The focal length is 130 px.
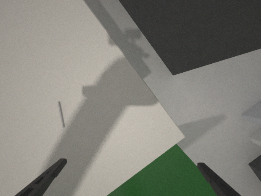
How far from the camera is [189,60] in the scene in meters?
0.722

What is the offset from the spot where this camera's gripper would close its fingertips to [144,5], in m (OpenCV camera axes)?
(0.082, -0.613, 0.658)

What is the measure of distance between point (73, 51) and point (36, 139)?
16.8cm

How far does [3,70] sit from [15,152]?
144mm

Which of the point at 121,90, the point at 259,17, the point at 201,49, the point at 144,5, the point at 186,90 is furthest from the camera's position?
the point at 186,90

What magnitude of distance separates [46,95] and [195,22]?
594 mm

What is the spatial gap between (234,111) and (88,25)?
54.29 inches

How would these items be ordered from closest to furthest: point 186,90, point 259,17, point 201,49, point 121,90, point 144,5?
point 121,90 → point 259,17 → point 201,49 → point 144,5 → point 186,90

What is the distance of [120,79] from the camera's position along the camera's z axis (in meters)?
0.220

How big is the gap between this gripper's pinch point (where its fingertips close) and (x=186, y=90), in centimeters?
111.8

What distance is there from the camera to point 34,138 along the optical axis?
22.2cm

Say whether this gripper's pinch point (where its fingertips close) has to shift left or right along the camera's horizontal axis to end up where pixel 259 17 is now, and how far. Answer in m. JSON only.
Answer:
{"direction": "right", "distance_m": 0.338}

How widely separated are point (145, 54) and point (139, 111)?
0.938m

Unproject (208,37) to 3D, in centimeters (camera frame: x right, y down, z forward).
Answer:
(31.8, -24.4, 50.9)

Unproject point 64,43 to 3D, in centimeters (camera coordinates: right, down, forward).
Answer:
(-11.3, -9.2, 21.3)

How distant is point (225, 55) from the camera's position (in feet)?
1.625

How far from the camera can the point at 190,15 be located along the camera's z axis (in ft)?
1.702

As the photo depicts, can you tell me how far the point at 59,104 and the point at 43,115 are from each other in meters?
0.036

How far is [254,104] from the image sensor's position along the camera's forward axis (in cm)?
112.7

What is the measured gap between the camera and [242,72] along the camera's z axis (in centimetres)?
110.5

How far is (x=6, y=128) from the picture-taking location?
220 mm

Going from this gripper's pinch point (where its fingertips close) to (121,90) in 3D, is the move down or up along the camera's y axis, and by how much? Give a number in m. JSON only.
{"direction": "up", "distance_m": 0.067}

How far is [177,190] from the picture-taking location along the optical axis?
540 millimetres

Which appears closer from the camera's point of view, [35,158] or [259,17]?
[35,158]

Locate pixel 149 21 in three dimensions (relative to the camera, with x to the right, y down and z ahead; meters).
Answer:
(0.127, -0.504, 0.823)

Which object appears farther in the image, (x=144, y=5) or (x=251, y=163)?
(x=251, y=163)
